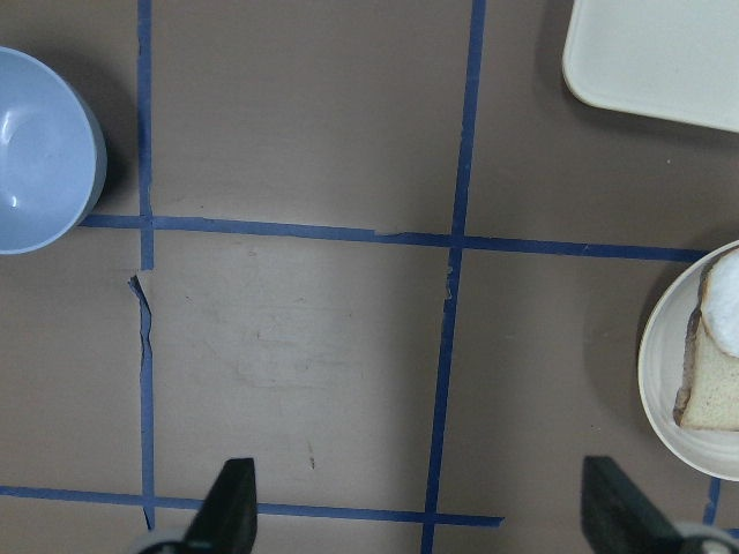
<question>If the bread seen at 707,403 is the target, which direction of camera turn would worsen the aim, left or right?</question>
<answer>left</answer>
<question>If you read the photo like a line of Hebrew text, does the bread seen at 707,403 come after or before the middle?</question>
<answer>before</answer>
